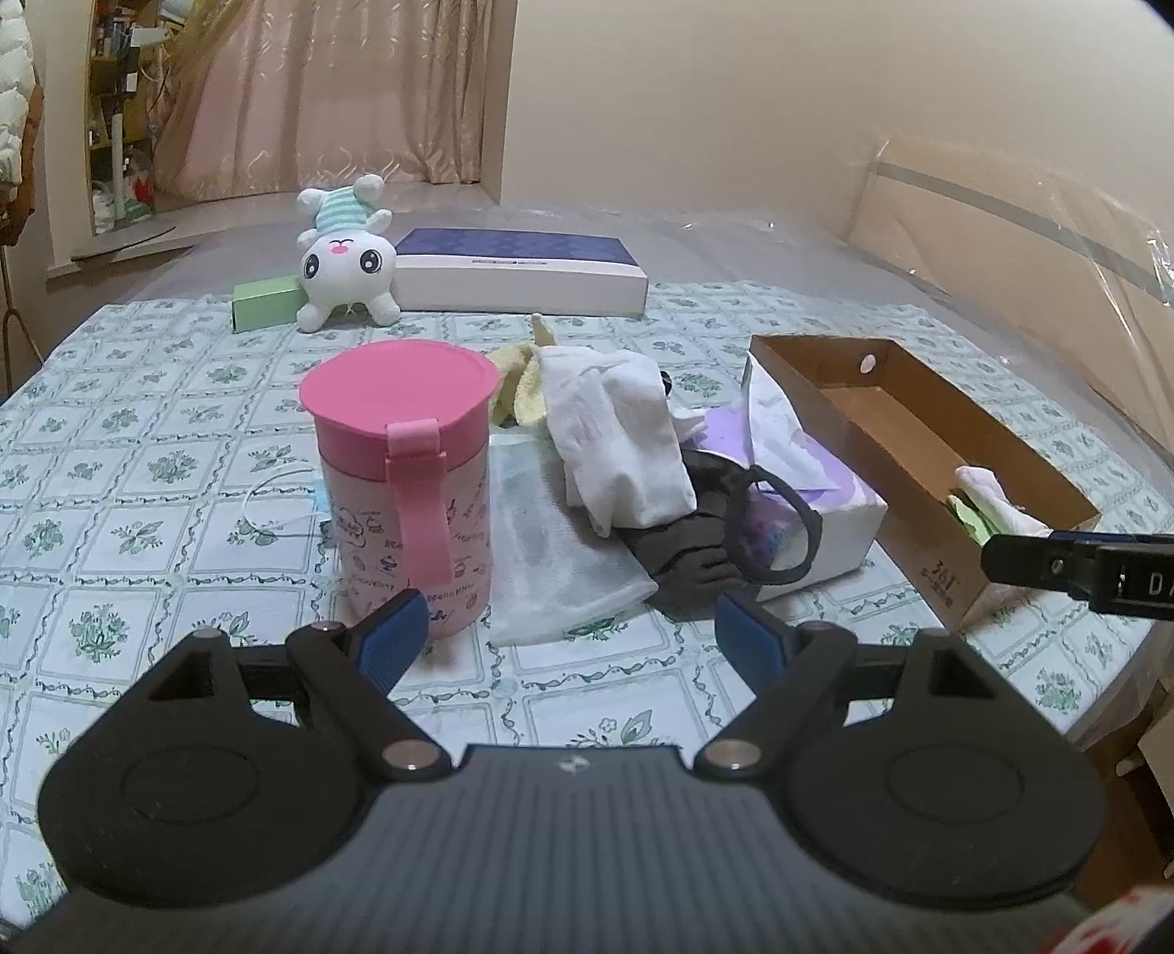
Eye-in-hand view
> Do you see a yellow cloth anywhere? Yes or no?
yes
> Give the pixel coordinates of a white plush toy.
(345, 265)
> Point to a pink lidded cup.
(404, 478)
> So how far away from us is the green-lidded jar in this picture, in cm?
I can't spot any green-lidded jar.
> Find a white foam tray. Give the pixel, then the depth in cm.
The camera can't see the white foam tray from here.
